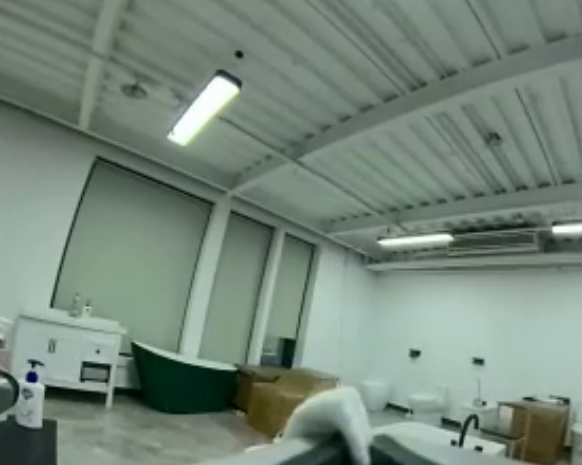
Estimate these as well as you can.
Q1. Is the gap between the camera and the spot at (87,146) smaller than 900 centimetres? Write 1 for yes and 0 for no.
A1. 1

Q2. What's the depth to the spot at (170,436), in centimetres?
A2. Approximately 250.1 centimetres

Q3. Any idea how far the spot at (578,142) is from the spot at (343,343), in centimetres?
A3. Approximately 478.0 centimetres

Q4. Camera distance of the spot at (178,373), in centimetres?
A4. Approximately 320.4 centimetres

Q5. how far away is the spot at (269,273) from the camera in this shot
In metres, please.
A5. Approximately 4.882 metres

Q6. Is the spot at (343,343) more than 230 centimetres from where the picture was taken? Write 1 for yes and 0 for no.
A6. 1

